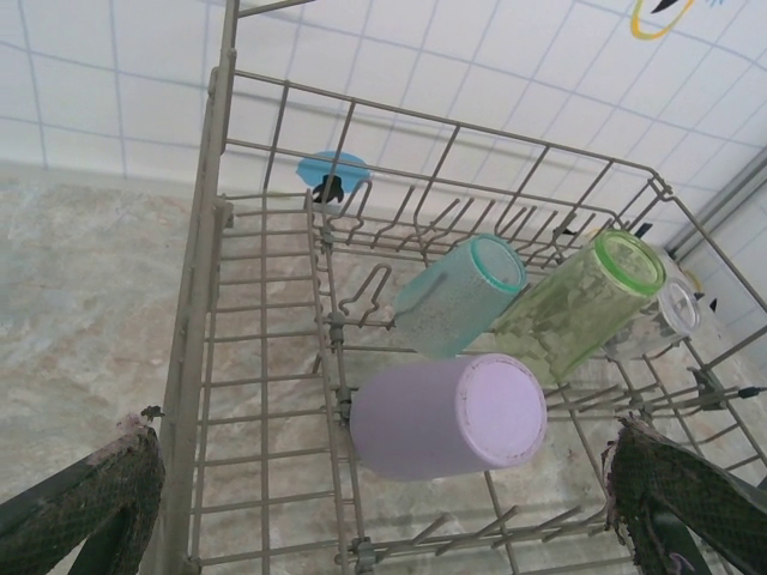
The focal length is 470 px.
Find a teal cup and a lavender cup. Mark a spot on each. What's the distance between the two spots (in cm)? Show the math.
Teal cup: pixel (461, 294), depth: about 36.0 cm
Lavender cup: pixel (444, 417), depth: about 25.1 cm
Difference in the image plane: about 7.1 cm
Depth difference = 36.0 - 25.1 = 10.9 cm
Total distance = sqrt(difference in the image plane^2 + depth difference^2) = sqrt(7.1^2 + 10.9^2) = 13.0 cm
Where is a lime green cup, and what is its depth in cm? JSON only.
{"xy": [581, 306], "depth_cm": 37.1}
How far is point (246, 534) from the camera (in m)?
0.316
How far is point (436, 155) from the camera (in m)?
0.591
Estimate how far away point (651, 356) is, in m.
0.579
